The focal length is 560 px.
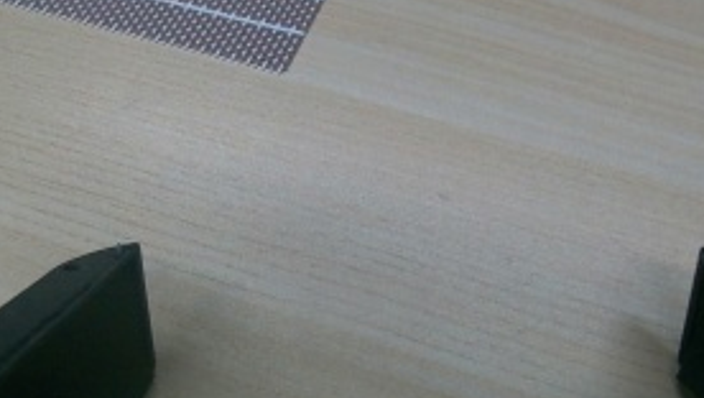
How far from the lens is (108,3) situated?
0.141 metres

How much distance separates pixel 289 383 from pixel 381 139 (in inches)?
2.12

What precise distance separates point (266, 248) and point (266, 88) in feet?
0.131

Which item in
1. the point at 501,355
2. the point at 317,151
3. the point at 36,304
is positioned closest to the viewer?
the point at 36,304

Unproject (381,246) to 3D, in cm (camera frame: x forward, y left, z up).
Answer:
(10.6, -0.6, -0.9)

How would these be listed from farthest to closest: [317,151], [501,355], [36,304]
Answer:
[317,151]
[501,355]
[36,304]

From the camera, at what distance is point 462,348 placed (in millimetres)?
96

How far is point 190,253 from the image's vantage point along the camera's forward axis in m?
0.106

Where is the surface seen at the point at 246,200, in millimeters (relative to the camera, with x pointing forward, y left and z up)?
(112, 21, 0)

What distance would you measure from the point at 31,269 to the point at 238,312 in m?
0.041

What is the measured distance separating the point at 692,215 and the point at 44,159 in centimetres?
13.3

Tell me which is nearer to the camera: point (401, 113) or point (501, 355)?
point (501, 355)

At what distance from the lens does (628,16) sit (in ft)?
0.449

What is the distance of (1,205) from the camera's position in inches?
4.41

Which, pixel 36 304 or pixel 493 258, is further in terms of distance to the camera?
pixel 493 258

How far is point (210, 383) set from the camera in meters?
0.094

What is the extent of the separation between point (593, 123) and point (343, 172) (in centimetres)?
5.6

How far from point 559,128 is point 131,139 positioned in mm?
92

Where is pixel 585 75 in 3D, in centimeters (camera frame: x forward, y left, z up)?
(12.8, -5.4, 2.8)

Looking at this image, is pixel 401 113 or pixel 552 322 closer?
pixel 552 322

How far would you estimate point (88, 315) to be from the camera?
67 mm

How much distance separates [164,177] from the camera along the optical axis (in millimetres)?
115

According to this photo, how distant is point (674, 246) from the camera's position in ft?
0.346
